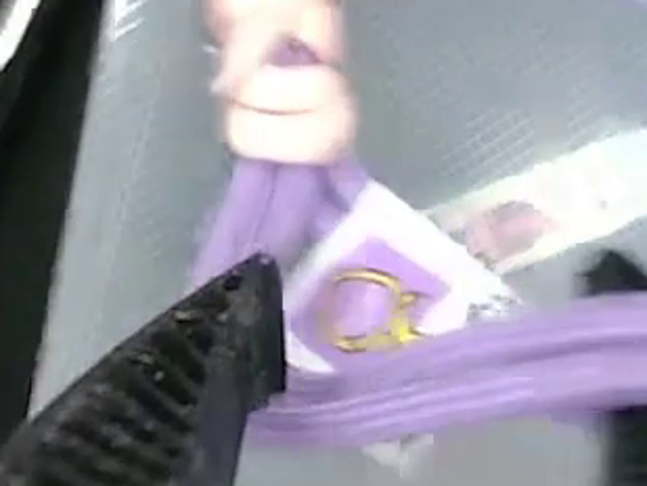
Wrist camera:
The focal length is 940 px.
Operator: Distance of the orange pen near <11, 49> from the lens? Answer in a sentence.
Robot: It's roughly 0.152m from the lens.
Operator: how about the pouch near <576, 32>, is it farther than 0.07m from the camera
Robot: yep
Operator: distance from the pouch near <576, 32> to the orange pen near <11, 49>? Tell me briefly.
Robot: Around 0.095m.
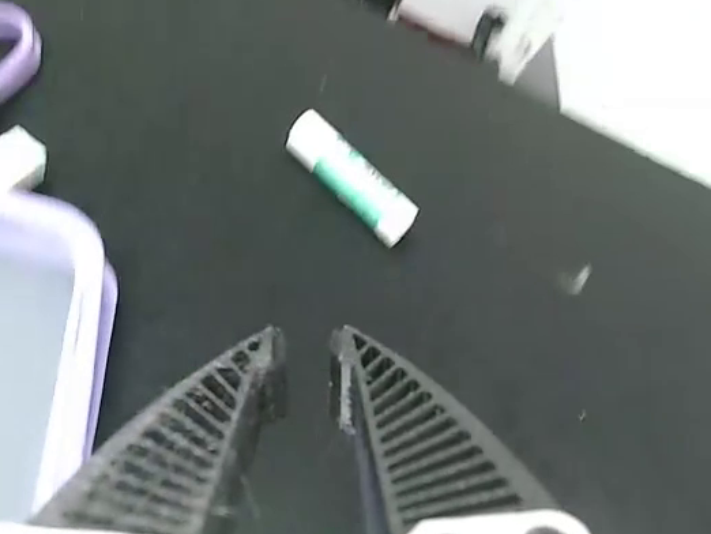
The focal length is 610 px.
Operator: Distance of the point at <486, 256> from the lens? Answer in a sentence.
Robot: It's roughly 0.342m from the lens.
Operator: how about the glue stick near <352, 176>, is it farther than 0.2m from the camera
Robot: yep
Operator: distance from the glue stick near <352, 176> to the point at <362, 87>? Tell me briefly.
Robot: Around 0.090m.
